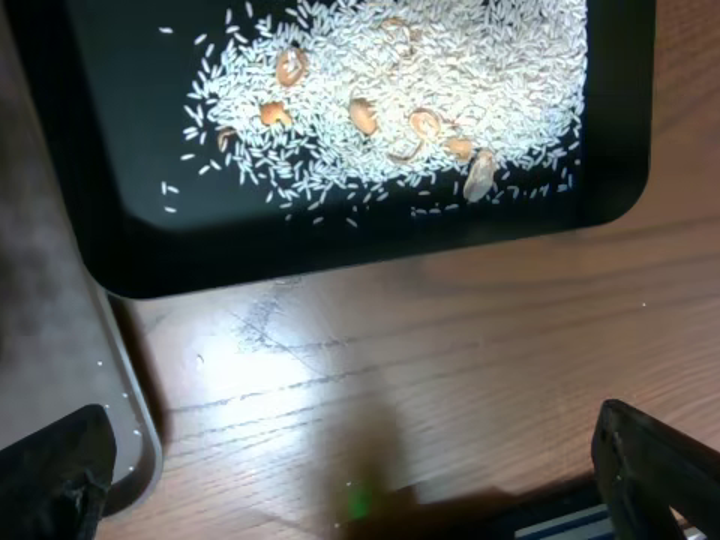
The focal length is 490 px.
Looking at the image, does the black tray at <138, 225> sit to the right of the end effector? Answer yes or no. no
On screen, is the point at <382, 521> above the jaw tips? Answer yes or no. No.
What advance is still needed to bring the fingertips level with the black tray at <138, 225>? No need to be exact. Around 17cm to go.
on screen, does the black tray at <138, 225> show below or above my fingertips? In the picture, the black tray at <138, 225> is above the fingertips.
